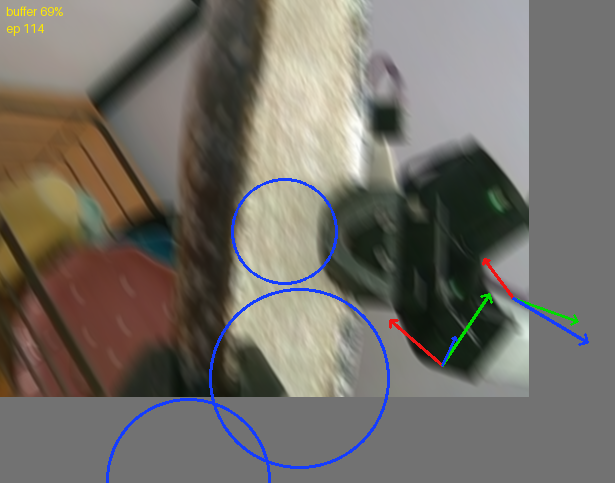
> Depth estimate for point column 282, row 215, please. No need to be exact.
Approximately 20cm.
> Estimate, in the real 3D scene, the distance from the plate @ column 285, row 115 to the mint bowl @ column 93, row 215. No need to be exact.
Approximately 44cm.
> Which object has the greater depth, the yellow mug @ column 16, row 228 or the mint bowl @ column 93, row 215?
The mint bowl.
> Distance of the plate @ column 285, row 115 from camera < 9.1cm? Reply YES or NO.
NO.
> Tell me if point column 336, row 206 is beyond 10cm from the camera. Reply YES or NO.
YES.
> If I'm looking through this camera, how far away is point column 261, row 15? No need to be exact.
Approximately 8cm.
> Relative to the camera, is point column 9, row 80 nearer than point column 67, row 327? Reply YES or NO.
NO.
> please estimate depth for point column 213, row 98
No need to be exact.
Approximately 8cm.
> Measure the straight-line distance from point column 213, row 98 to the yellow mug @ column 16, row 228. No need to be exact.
Approximately 44cm.
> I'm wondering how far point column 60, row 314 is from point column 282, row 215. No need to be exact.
Approximately 29cm.
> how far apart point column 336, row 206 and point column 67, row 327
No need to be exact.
Approximately 25cm.
